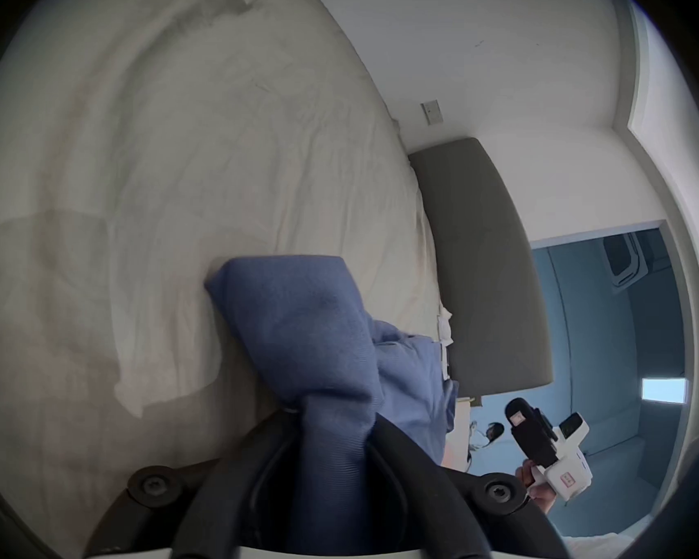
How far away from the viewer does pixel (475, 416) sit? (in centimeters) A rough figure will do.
Its depth is about 237 cm.
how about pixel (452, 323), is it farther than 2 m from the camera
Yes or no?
No
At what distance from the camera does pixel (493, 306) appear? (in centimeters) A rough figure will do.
I'd estimate 90 cm.
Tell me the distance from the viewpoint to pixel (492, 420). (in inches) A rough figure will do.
88 in from the camera.
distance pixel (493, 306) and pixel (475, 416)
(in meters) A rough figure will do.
I'd say 2.40 m.
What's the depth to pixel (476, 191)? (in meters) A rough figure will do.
Depth: 1.11 m.
